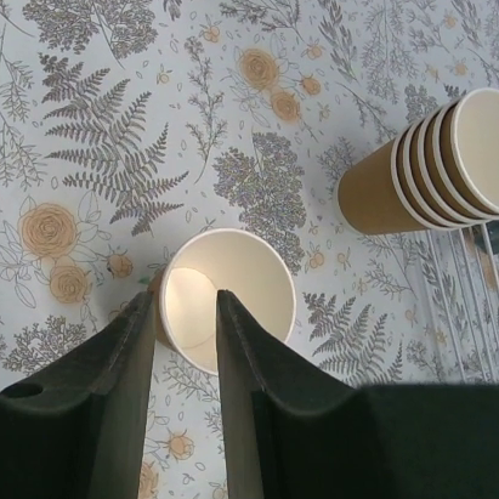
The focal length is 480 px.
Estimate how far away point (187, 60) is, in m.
0.407
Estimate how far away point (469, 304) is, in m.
0.472
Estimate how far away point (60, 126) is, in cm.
35.9
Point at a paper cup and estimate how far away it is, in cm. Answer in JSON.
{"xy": [373, 208], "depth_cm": 38.2}
